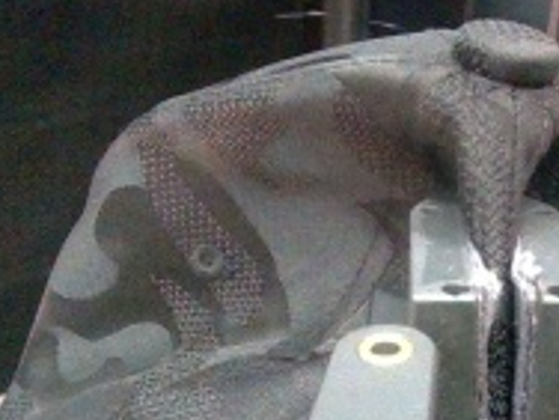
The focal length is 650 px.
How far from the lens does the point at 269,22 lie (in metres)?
1.557

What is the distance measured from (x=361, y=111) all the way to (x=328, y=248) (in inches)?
1.03

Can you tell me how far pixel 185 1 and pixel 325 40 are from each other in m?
0.362

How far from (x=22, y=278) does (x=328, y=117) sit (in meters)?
1.328

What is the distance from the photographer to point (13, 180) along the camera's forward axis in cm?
128.8

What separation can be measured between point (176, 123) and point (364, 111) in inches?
1.35

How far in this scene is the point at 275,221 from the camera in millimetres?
125

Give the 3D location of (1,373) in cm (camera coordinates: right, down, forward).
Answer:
(-52.3, 31.7, 137.1)

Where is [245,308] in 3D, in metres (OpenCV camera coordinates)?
(-0.006, 0.018, 0.123)

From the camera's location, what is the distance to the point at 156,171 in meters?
0.125

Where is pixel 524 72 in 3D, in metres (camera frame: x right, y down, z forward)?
(0.044, -0.025, 0.110)

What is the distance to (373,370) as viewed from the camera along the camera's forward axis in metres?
0.069

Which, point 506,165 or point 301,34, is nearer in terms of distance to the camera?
point 506,165

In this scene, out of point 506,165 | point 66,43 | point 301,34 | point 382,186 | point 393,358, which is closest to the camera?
point 393,358

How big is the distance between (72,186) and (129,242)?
4.239 ft

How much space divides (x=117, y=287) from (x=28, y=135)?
1.235m

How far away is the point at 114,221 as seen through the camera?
128mm

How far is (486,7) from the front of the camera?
4.719ft

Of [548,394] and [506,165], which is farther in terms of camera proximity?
[506,165]

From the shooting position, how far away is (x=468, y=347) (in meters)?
0.078

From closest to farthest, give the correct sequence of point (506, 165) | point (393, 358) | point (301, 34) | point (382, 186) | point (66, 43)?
point (393, 358), point (506, 165), point (382, 186), point (66, 43), point (301, 34)

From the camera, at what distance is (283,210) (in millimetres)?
125

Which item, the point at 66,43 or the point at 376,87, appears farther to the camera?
the point at 66,43
